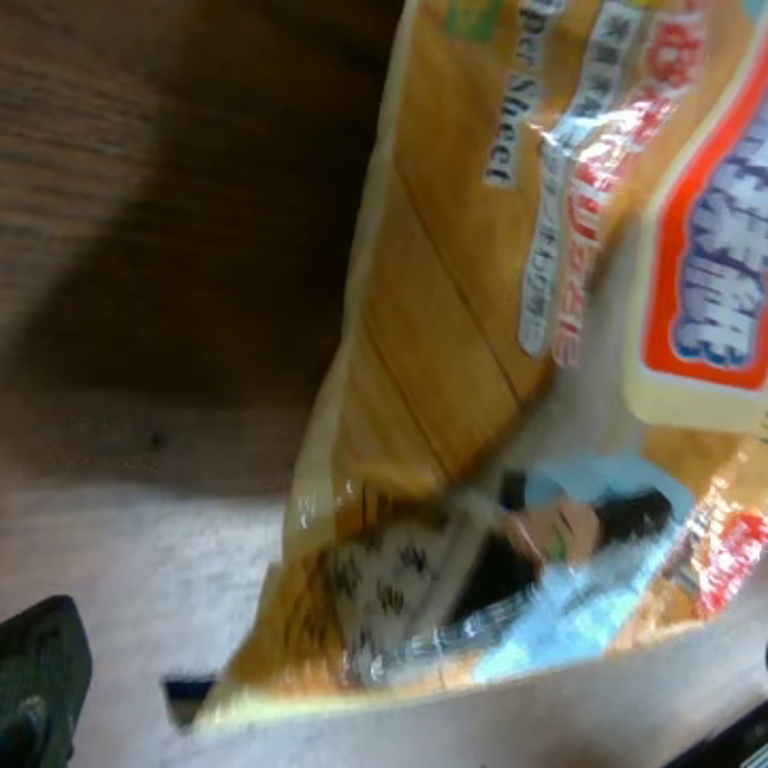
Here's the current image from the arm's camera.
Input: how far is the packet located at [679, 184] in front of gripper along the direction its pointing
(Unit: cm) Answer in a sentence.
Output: The forward offset of the packet located at [679, 184] from the gripper's fingertips along the gripper's pointing direction is 2.7cm.
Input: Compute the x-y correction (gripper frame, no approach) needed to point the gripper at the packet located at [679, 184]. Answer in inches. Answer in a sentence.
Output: Aligning the claw with the packet located at [679, 184] in the end effector's frame takes 1.4in to the right and 2.2in up.
